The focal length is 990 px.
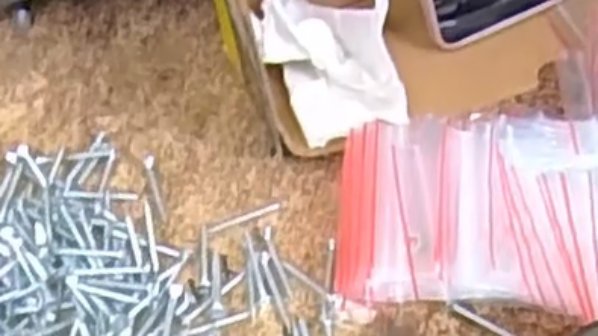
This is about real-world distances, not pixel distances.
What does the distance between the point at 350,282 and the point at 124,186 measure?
0.374 ft

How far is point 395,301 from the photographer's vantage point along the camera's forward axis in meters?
0.375

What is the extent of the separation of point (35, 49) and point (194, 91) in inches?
3.53

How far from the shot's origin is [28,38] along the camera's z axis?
499mm

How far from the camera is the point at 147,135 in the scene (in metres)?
0.449

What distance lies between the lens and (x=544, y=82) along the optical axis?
444mm

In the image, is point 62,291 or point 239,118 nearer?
point 62,291

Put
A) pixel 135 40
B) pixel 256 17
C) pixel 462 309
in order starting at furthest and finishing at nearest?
pixel 135 40 → pixel 256 17 → pixel 462 309

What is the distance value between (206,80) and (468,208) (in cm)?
15.3

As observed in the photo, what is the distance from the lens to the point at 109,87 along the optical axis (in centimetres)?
47.3

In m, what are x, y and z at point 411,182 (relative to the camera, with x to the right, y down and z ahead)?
(0.044, 0.006, 0.390)

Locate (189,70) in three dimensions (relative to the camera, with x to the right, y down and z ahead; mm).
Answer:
(-52, -47, 474)

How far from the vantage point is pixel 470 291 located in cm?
36.4

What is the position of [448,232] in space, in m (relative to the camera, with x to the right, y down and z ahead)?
(0.057, 0.025, 0.374)

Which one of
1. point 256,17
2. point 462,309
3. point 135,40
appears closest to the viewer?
point 462,309

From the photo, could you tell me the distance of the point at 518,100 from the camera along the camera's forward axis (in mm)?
441

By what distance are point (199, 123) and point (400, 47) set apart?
3.92 inches

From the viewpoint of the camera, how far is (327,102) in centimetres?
43.9

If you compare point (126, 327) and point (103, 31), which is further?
point (103, 31)

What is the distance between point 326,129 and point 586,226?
11.7cm

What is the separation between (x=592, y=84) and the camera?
43.1 cm

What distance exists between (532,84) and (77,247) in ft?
0.696

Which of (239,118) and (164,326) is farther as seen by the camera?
(239,118)
